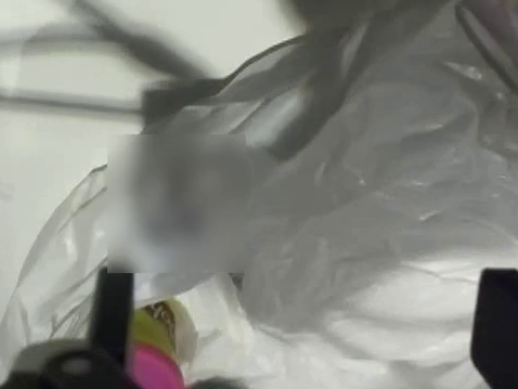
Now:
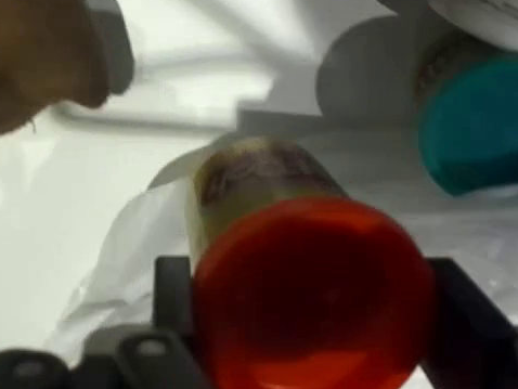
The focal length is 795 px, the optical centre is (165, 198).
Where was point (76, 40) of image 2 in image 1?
out of view
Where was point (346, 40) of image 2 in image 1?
out of view
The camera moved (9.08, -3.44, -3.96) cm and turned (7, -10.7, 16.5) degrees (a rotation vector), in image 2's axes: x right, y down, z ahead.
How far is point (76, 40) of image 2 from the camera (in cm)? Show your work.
Match in image 1: out of view, so can't triangulate
Estimated depth ~ 26.6 cm
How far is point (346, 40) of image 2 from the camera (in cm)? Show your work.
Match in image 1: out of view, so can't triangulate
Estimated depth ~ 30.0 cm
